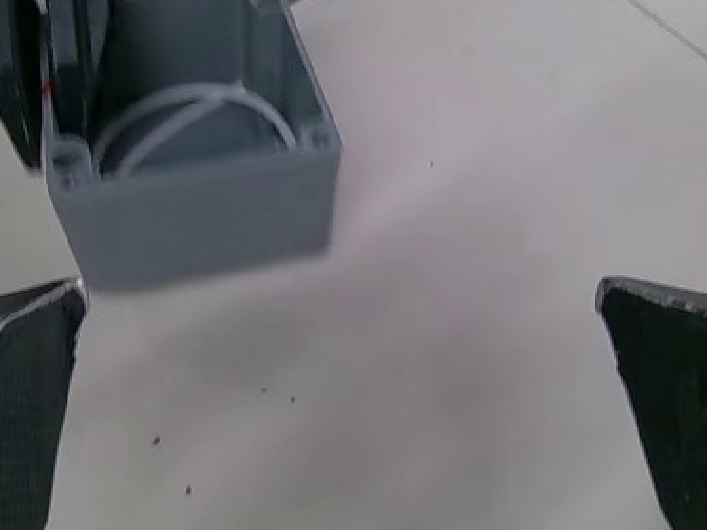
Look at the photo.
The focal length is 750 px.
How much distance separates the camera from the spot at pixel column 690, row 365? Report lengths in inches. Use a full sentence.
Along the camera's viewing axis, the spot at pixel column 690, row 365 is 3.4in out.
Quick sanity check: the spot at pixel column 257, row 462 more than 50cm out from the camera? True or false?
false
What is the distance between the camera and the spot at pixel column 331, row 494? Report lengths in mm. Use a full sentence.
Relative to the camera, the spot at pixel column 331, row 494 sits at a depth of 191mm.
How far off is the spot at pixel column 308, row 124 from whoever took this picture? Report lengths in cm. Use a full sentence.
The distance between the lens and the spot at pixel column 308, row 124 is 18.0cm.
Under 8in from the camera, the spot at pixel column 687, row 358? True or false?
true
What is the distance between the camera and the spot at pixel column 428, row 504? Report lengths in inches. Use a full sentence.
The estimated depth of the spot at pixel column 428, row 504 from the camera is 7.6in.
